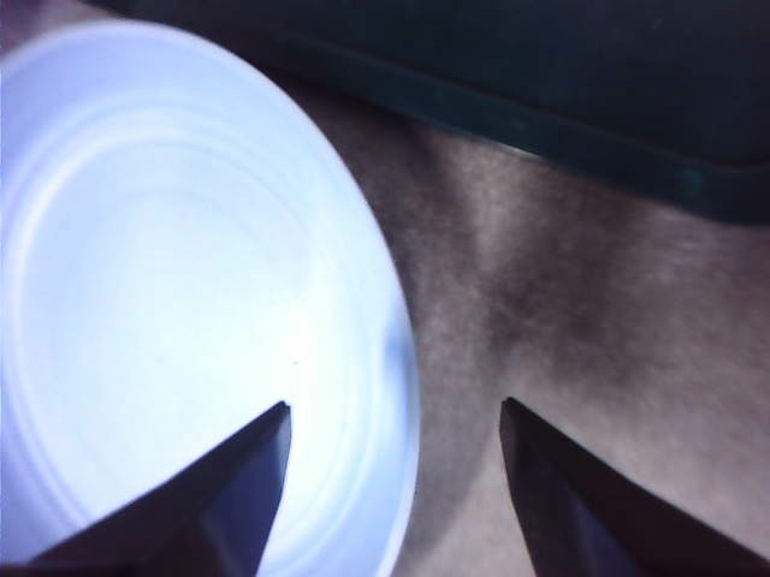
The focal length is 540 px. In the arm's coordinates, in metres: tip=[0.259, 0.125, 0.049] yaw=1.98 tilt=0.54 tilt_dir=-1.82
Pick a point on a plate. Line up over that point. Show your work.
Plate: pixel (199, 273)
Where the gripper would land: (441, 390)
Offset right in the picture ≈ -0.083 m
Offset up in the picture ≈ 0.030 m
Picture right, in the arm's axes = (cos(yaw), sin(yaw)) = (cos(1.98), sin(1.98)) = (-0.398, 0.917)
Picture up, in the arm's axes = (-sin(yaw), cos(yaw)) = (-0.917, -0.398)
Move = offset right · picture right + offset up · picture up = -0.083 · (-0.398, 0.917) + 0.030 · (-0.917, -0.398) = (0.006, -0.088) m
New position = tip + move = (0.259, 0.125) + (0.006, -0.088) = (0.265, 0.037) m
Distance to move = √(0.006² + (-0.088)²) = 0.088 m
Lined up before the move (within 0.02 m)? 0.088 ≥ 0.02, so no
